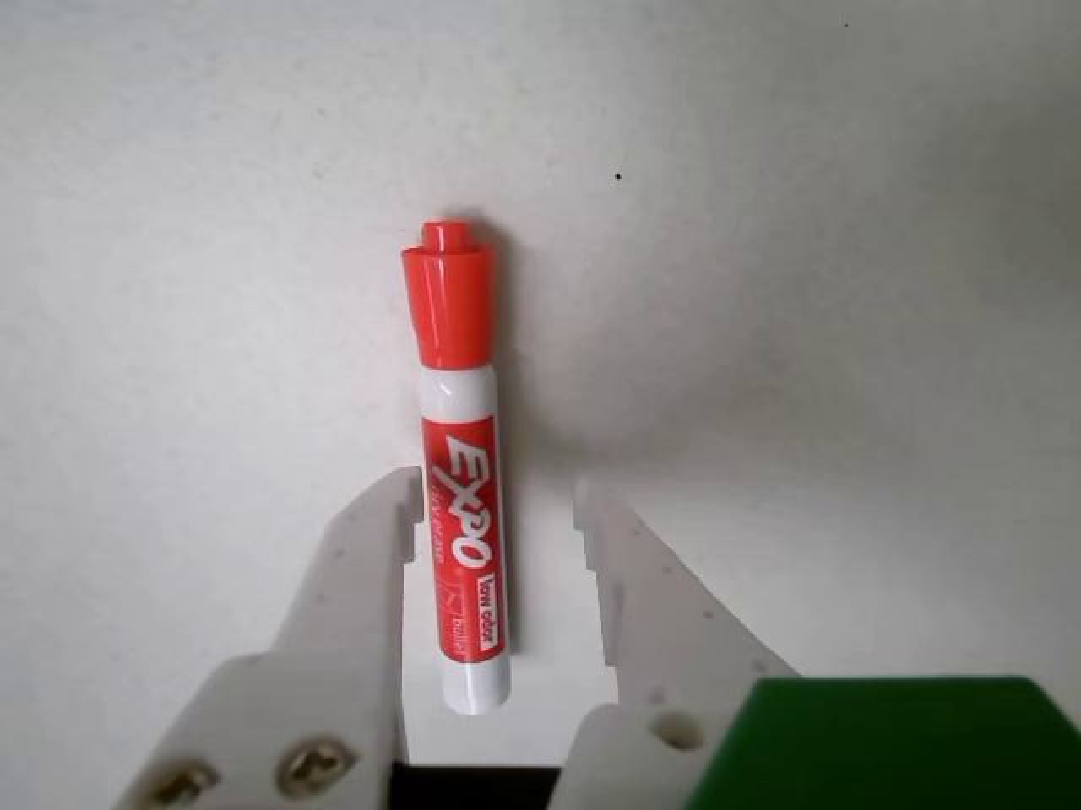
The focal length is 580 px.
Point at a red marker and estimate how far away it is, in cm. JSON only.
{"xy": [448, 270], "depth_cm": 12.0}
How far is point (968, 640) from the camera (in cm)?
19.9
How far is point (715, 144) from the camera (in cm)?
13.1
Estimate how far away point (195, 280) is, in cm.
13.0
